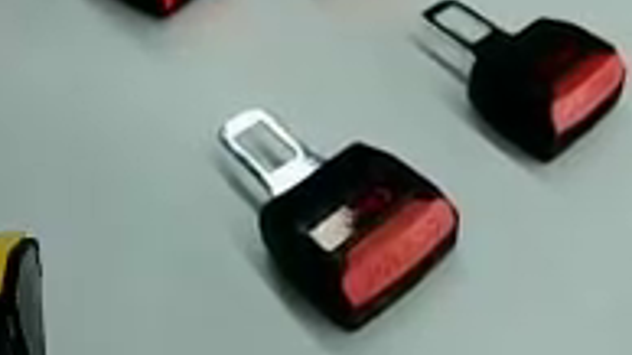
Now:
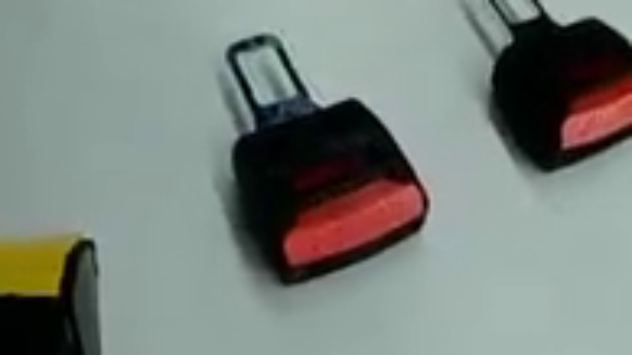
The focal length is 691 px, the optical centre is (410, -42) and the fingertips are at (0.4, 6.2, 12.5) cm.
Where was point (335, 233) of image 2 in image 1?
[384, 264]
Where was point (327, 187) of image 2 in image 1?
[361, 226]
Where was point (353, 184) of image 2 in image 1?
[385, 216]
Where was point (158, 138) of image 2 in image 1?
[178, 228]
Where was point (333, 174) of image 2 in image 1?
[363, 213]
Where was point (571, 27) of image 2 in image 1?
[523, 32]
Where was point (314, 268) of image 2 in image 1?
[371, 307]
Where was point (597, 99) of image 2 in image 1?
[571, 83]
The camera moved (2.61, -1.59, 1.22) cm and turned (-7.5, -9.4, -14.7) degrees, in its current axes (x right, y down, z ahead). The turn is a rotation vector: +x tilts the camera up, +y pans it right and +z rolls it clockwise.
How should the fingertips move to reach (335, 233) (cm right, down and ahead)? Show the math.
Same point in image 1: (384, 264)
Lens distortion: noticeable, but triangulation still works here
With the camera's turn undone = (384, 264) rotated by (7.5, 9.4, 14.7) degrees = (433, 160)
Shift in x = 433 − 335 = 98 px
Pixels from centre = 433 − 410 = 23 px
Depth = (focal length × move right − pixels from centre × move ahead) / shift = (691 × 2.61 − 23 × 1.22) / 98 = (1803.51 − 28.06) / 98 = 1775.45 / 98 = 18.1 cm
Right of the camera ≈ -2.1 cm
Down from the camera ≈ 7.7 cm
Offset = (right, down, depth) − fingertips = (-2.1, 7.7, 18.1) − (0.4, 6.2, 12.5) = (-2.5, 1.5, 5.6) cm
Would closing now pinch that exact spot? no
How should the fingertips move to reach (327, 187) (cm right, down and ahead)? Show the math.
Same point in image 1: (361, 226)
Lens distortion: noticeable, but triangulation still works here
With the camera's turn undone = (361, 226) rotated by (7.5, 9.4, 14.7) degrees = (421, 120)
Shift in x = 421 − 327 = 94 px
Pixels from centre = 421 − 410 = 11 px
Depth = (focal length × move right − pixels from centre × move ahead) / shift = (691 × 2.61 − 11 × 1.22) / 94 = (1803.51 − 13.42) / 94 = 1790.09 / 94 = 19.0 cm
Right of the camera ≈ -2.4 cm
Down from the camera ≈ 6.6 cm
Offset = (right, down, depth) − fingertips = (-2.4, 6.6, 19.0) − (0.4, 6.2, 12.5) = (-2.8, 0.4, 6.5) cm
Would closing now pinch that exact spot? no
